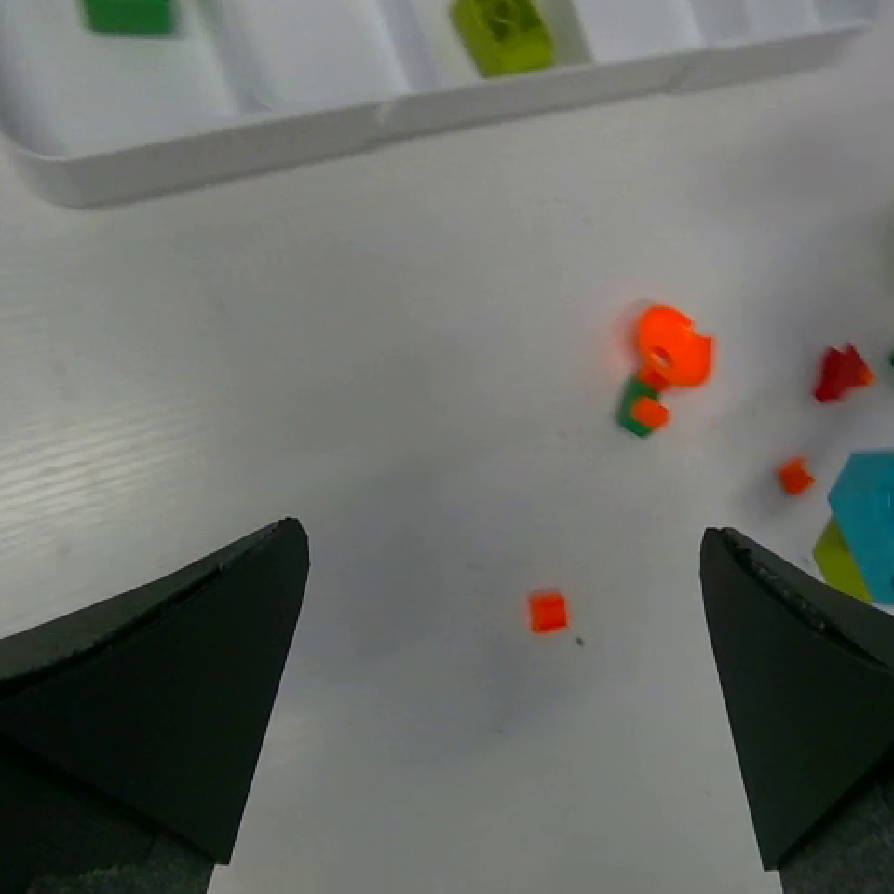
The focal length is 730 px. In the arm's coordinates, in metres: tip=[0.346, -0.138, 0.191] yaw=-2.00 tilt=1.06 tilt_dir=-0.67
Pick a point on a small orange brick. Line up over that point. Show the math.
Small orange brick: pixel (546, 606)
Where the gripper would land: (353, 539)
Gap right in the picture ≈ 0.090 m
Gap up in the picture ≈ -0.029 m
Picture right, in the arm's axes = (cos(yaw), sin(yaw)) = (cos(-2.00), sin(-2.00)) = (-0.416, -0.909)
Picture up, in the arm's axes = (-sin(yaw), cos(yaw)) = (0.909, -0.416)
Move = gap right × picture right + gap up × picture up = 0.090 × (-0.416, -0.909) + (-0.029) × (0.909, -0.416) = (-0.064, -0.070) m
New position = tip + move = (0.346, -0.138) + (-0.064, -0.070) = (0.282, -0.208) m
Distance to move = √((-0.064)² + (-0.070)²) = 0.095 m
Already lined up (within 0.02 m)? 0.095 ≥ 0.02, so no
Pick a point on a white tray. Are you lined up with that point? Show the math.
White tray: pixel (261, 84)
Where the gripper would land: (353, 539)
Gap right in the picture ≈ -0.052 m
Gap up in the picture ≈ 0.192 m
Picture right, in the arm's axes = (cos(yaw), sin(yaw)) = (cos(-2.00), sin(-2.00)) = (-0.416, -0.909)
Picture up, in the arm's axes = (-sin(yaw), cos(yaw)) = (0.909, -0.416)
Move = gap right × picture right + gap up × picture up = -0.052 × (-0.416, -0.909) + 0.192 × (0.909, -0.416) = (0.196, -0.033) m
New position = tip + move = (0.346, -0.138) + (0.196, -0.033) = (0.542, -0.171) m
Distance to move = √(0.196² + (-0.033)²) = 0.199 m
Lined up (within 0.02 m)? 0.199 ≥ 0.02, so no
